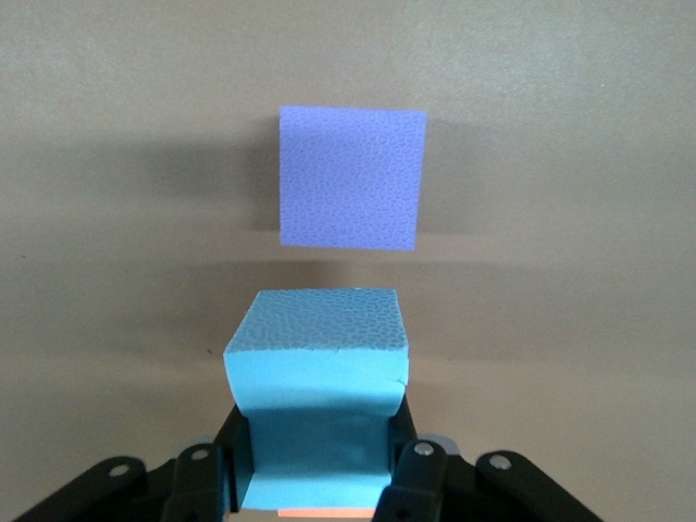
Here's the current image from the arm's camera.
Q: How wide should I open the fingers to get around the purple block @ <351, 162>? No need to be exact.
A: about 6 cm
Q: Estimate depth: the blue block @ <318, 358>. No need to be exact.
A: about 13 cm
